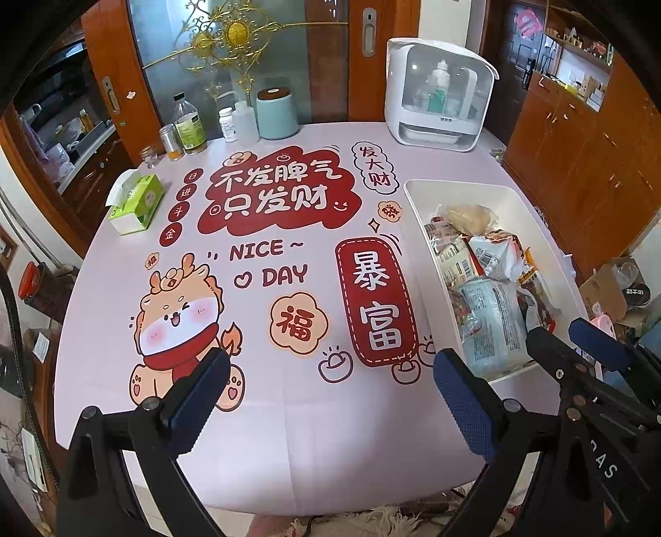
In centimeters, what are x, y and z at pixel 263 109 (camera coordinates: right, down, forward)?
(-16.7, -43.9, 53.5)

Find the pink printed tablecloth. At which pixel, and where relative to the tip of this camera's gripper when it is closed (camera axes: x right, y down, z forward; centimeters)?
[264,256], offset (-10.4, -7.2, 27.5)

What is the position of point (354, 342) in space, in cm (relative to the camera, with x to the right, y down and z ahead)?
(3.5, 8.3, 33.1)

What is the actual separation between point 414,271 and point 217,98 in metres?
0.738

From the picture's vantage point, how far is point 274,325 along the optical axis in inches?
13.59

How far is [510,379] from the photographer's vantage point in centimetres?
28.6

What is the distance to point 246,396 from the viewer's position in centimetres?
29.2

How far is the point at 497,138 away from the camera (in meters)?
2.197

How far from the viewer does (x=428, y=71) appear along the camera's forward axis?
16.59 inches

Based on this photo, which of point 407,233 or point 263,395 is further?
point 407,233

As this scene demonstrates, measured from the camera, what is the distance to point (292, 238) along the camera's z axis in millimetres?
424

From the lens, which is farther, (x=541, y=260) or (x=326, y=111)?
(x=326, y=111)

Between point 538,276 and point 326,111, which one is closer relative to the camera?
point 538,276

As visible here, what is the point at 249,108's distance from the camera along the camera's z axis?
0.530 m

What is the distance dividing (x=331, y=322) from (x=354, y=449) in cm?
17.3

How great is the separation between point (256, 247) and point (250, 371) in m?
0.205

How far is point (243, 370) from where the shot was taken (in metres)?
0.311

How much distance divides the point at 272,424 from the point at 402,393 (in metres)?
0.169
